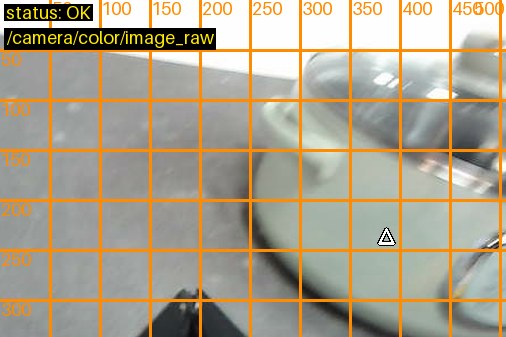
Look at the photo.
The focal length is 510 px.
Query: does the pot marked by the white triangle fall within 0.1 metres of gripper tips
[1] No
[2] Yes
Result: [1]
